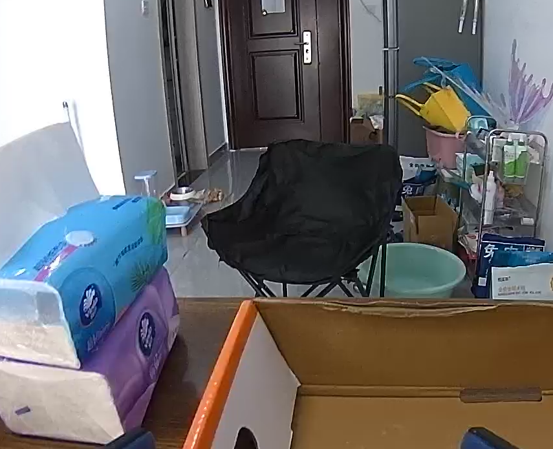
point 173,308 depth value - 36.8 cm
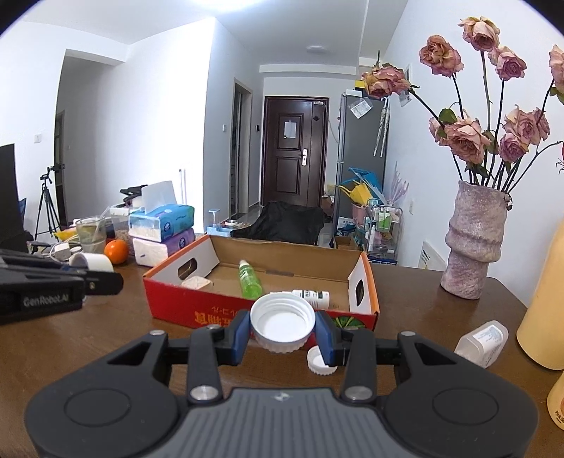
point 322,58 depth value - 334.3 cm
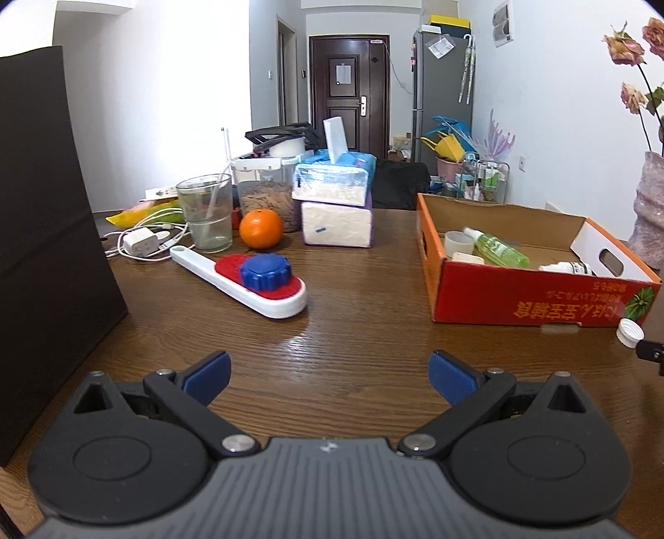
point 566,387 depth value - 7.4 cm
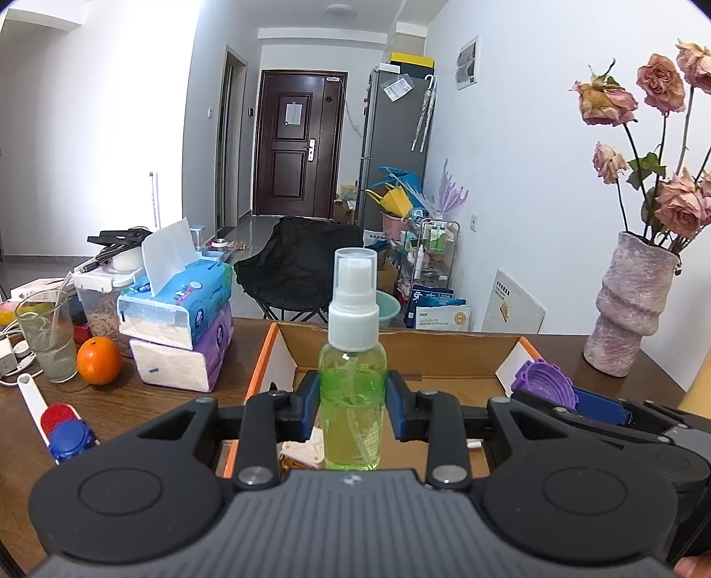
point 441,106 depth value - 231.7 cm
